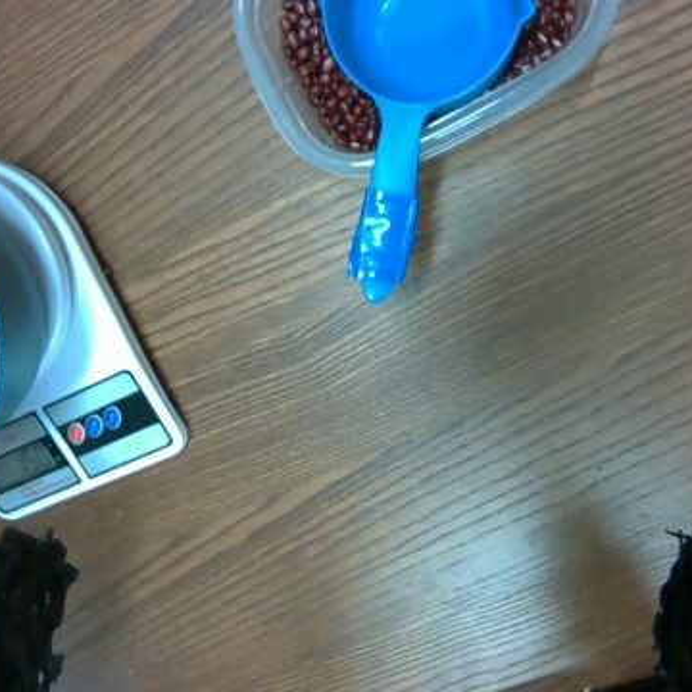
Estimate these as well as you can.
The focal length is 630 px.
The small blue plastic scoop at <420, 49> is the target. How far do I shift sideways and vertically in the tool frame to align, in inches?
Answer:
Shift 0.9 inches right and 3.0 inches up.
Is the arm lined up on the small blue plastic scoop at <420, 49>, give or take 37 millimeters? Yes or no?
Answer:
no
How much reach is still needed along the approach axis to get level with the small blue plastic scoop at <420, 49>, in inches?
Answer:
10.2 inches in the pointing direction.
